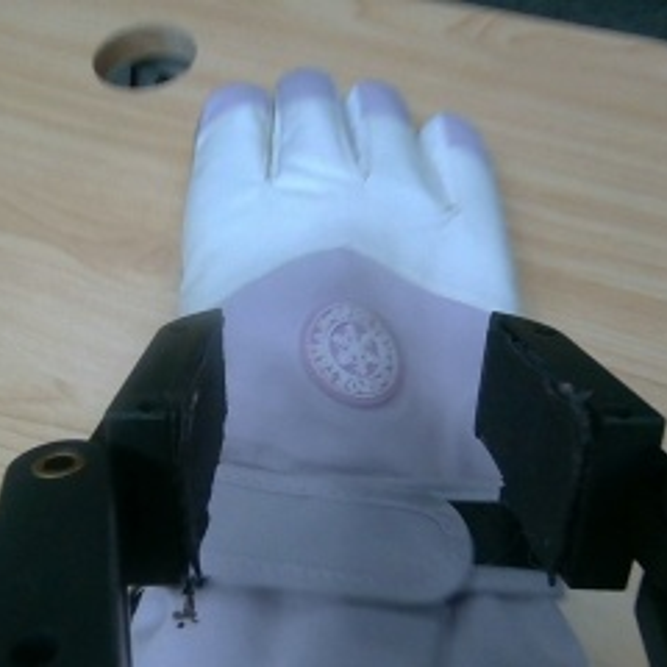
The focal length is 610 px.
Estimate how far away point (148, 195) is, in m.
0.24
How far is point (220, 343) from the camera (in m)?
0.10
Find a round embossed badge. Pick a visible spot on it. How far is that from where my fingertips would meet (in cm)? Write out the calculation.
Where the fingertips would meet: at (341, 368), depth ≈ 11.2 cm
Round embossed badge: at (348, 346), depth ≈ 16.0 cm
Forward = object depth - fingertip depth = 16.0 - 11.2 = 4.8 cm
Right of the fingertips ≈ 0.6 cm
Down from the fingertips ≈ -0.3 cm
Total distance = sqrt(forward^2 + right^2 + down^2) = sqrt(4.8^2 + 0.6^2 + (-0.3)^2) = 4.8 cm
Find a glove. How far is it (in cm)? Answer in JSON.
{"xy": [348, 254], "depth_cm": 17.5}
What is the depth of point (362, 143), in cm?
20.6
